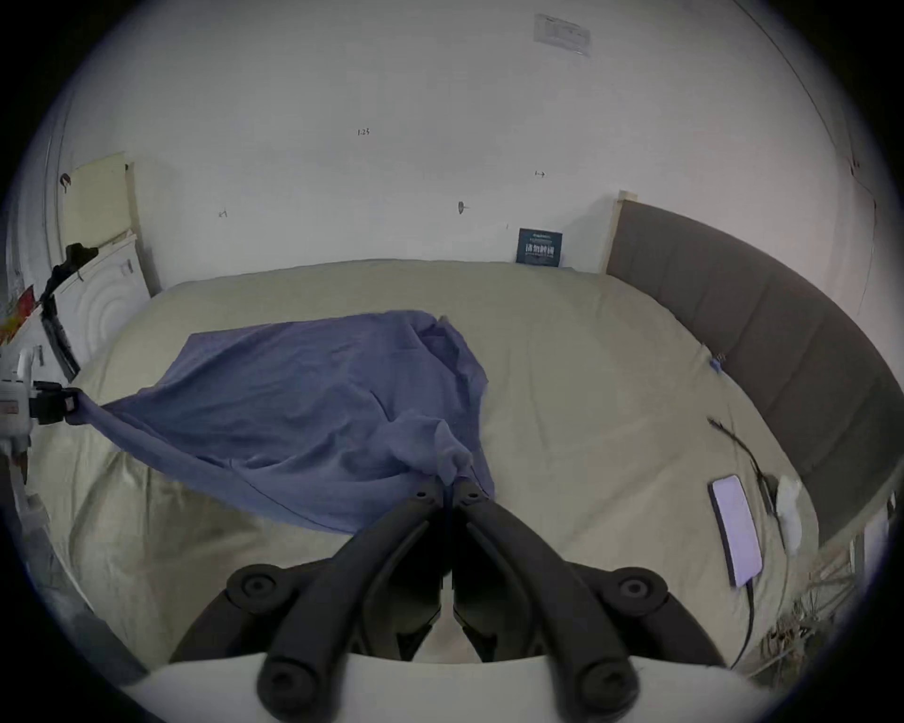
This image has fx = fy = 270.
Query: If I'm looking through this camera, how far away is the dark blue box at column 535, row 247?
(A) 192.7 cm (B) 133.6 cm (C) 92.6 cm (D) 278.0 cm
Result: (C) 92.6 cm
